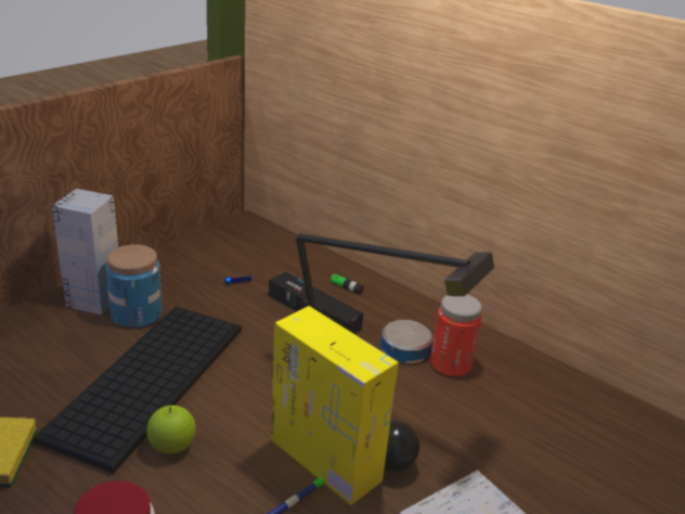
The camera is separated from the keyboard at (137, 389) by 1.09 m.
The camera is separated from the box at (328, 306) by 1.28 m.
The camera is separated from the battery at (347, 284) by 1.39 m.
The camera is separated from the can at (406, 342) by 1.21 m.
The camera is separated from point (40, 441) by 0.99 m.
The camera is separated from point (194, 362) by 1.15 m.
